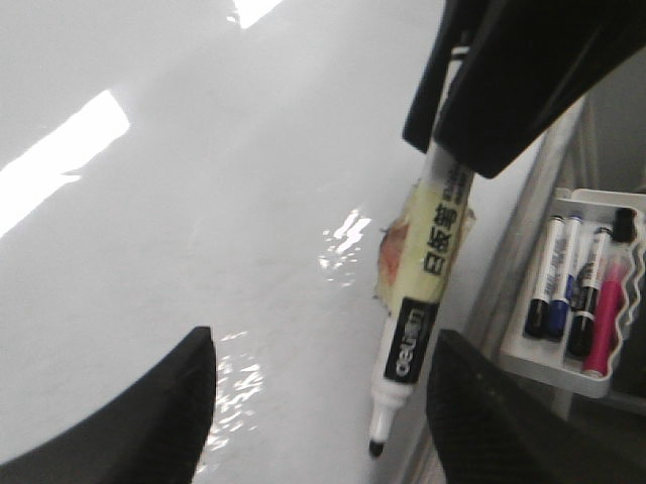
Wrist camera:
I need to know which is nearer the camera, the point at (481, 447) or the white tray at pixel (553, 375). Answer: That would be the point at (481, 447).
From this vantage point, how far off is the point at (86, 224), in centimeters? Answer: That's 20.5cm.
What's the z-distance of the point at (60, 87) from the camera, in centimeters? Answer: Depth: 22.4cm.
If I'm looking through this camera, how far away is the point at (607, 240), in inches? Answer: Approximately 18.5in.
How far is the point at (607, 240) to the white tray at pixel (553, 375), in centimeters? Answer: approx 15.6cm
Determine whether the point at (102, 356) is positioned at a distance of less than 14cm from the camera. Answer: no
